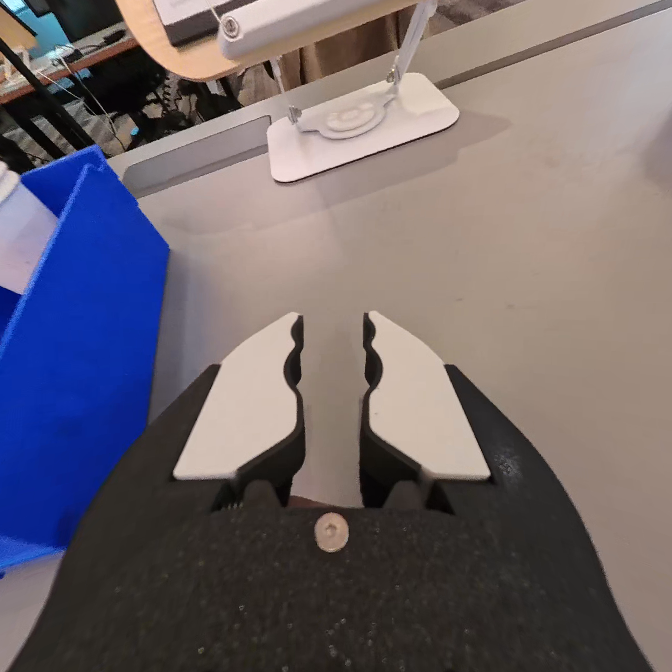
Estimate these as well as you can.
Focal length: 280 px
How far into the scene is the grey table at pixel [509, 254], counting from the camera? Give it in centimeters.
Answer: 21.2 cm
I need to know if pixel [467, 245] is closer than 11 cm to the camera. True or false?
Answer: false
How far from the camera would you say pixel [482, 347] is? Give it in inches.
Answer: 7.2 in
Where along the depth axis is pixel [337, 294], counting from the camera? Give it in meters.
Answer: 0.232 m
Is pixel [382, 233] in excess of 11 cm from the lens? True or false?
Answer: true
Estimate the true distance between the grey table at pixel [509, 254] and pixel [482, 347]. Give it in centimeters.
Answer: 8.3 cm
